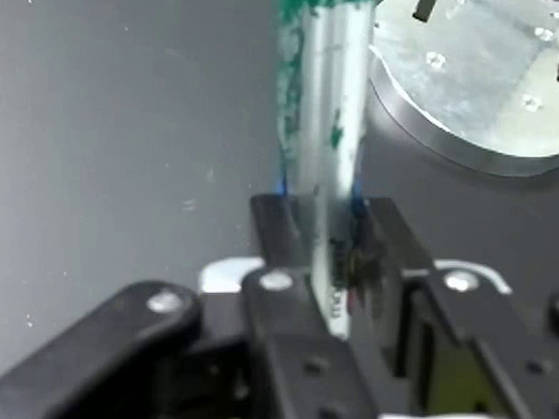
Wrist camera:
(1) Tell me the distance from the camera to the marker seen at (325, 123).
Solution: 0.157 m
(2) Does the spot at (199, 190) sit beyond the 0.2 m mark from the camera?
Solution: yes
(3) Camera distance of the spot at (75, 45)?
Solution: 0.481 m
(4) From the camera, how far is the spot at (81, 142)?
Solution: 0.429 m
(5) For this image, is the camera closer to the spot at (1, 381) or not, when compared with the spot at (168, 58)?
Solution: yes
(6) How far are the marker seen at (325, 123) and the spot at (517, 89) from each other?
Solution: 0.453 m
